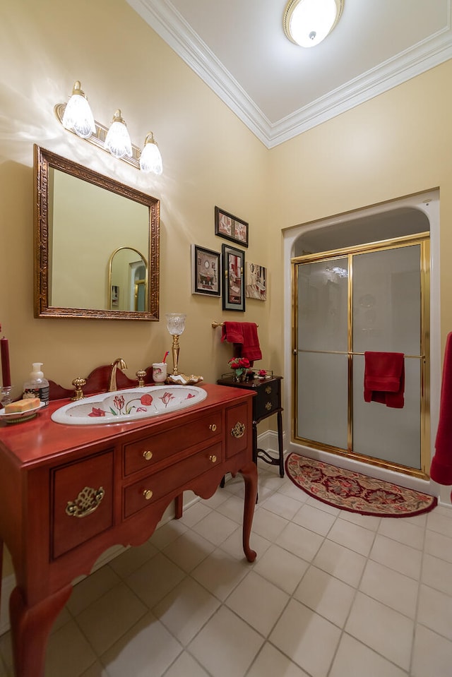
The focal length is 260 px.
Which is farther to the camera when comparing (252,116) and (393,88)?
(252,116)

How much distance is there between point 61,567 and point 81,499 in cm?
16

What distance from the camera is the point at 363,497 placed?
6.23 ft

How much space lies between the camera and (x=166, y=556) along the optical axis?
1.41 m

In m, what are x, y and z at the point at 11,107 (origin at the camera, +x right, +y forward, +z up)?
(-0.86, 1.06, 0.93)

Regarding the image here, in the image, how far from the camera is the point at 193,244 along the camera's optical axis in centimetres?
183

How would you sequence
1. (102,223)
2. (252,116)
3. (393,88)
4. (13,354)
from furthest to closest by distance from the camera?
(252,116)
(393,88)
(102,223)
(13,354)

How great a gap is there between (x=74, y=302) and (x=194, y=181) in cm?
123

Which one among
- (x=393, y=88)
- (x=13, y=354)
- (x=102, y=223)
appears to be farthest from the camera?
(x=393, y=88)

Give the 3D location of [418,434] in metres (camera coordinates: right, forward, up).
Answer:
(1.57, 2.14, -0.78)

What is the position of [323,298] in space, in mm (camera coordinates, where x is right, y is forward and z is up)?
(978, 2621, 402)

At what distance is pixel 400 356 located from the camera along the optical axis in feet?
6.81

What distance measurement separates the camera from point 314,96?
87.7 inches

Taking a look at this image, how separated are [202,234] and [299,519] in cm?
202

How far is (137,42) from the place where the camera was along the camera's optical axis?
4.96ft

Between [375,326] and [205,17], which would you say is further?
[375,326]

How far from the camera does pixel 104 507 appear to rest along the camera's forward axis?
0.77 metres

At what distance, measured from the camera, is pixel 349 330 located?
8.00 feet

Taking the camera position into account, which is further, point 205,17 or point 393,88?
point 393,88

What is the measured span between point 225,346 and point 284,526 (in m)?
1.26

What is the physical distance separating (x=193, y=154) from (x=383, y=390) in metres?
2.28

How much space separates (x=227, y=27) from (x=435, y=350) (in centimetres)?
260

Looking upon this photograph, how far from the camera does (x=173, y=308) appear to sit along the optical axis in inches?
67.2
